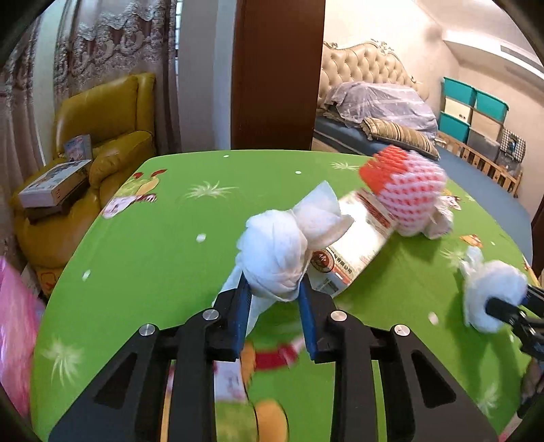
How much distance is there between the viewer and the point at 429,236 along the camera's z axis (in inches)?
8.32

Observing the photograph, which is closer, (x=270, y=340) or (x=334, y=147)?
(x=270, y=340)

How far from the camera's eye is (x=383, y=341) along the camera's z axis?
65mm

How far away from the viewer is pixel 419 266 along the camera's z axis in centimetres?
19.3

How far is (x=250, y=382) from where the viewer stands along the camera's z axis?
0.110 meters

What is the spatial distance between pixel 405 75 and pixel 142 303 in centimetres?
291.6

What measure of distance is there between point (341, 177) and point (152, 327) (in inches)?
13.70

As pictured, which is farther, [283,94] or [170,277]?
[283,94]

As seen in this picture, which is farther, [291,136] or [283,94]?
[291,136]

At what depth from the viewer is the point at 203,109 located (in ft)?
3.886

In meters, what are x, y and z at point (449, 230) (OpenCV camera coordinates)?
(0.214, 0.006, 0.190)

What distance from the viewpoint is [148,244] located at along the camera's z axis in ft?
0.658

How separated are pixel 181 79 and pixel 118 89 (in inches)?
16.70

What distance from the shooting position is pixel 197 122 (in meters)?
1.238

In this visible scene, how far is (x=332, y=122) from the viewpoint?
1.493m

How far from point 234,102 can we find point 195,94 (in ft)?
2.803

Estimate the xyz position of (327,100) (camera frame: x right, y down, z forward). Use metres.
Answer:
(0.438, -1.026, 1.475)

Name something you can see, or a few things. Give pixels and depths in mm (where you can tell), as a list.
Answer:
- pink foam fruit net (405, 194)
- small printed carton (354, 252): 135 mm
